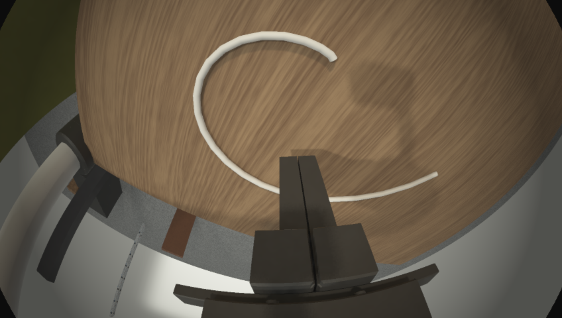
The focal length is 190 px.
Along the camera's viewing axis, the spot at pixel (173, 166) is 196 mm out.
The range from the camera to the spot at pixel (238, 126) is 159 mm.
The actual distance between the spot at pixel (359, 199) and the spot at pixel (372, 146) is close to 72 mm.
